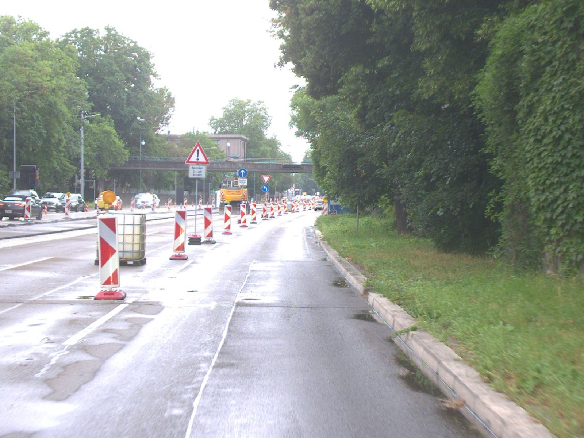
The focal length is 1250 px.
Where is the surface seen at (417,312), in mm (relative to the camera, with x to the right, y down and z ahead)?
(1513, 1117, 15098)

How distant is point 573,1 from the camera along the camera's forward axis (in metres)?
18.4

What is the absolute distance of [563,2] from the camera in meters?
18.6

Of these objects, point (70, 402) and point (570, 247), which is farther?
point (570, 247)

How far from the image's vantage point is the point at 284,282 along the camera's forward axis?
21672mm

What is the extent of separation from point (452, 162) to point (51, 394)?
18540 millimetres

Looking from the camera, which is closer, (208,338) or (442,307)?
(208,338)

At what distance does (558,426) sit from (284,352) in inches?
202

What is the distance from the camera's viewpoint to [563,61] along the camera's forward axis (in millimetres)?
18703

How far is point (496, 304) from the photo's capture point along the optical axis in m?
14.7

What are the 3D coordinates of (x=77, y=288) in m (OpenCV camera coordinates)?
(-3.43, 1.10, 20.02)

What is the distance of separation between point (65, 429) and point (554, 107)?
12289 mm

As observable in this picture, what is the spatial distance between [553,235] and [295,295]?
13.6 feet

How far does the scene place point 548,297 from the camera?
47.1ft

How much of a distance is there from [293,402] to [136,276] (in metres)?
14.0

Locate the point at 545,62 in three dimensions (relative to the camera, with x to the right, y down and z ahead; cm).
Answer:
(386, -237, 1903)

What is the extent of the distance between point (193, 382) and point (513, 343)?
2592 mm

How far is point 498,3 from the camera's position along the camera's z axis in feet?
76.4

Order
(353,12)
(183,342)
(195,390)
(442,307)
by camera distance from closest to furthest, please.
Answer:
(195,390) < (183,342) < (442,307) < (353,12)

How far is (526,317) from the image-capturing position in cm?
1274

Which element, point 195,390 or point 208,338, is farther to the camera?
point 208,338

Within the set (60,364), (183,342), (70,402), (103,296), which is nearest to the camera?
(70,402)

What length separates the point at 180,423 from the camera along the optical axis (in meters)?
8.37
